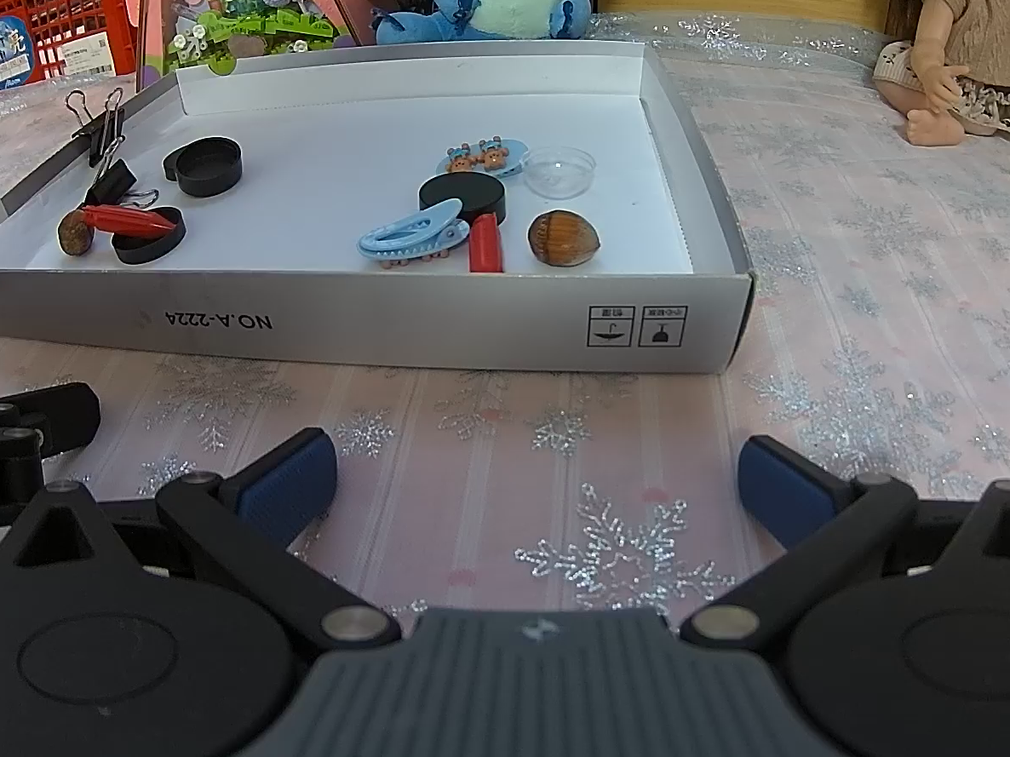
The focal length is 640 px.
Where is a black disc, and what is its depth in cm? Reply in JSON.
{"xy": [463, 196], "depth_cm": 24.0}
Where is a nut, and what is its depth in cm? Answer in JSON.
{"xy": [564, 238], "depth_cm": 21.3}
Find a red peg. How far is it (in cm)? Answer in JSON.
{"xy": [484, 245], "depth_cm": 21.3}
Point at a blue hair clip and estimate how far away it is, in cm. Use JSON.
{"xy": [415, 238], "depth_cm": 21.5}
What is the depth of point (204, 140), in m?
0.273
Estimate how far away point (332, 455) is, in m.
0.141
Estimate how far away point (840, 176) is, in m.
0.285
